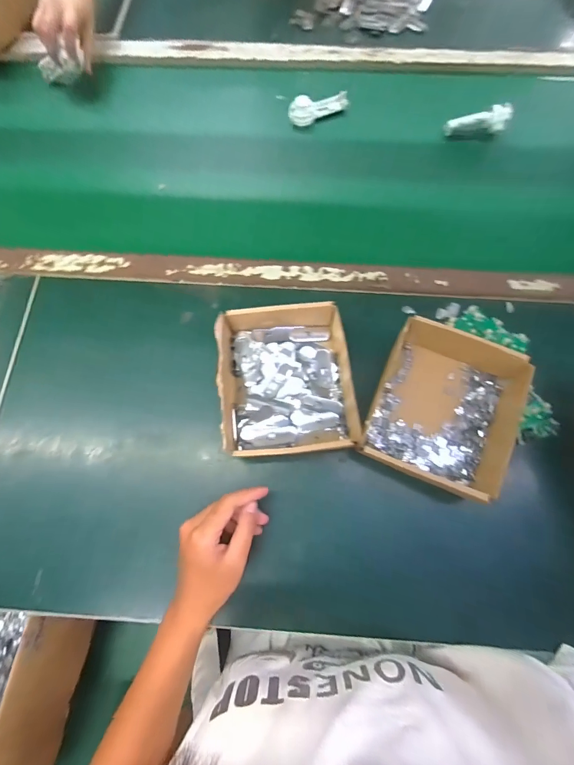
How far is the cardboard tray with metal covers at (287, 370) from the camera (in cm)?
41.4
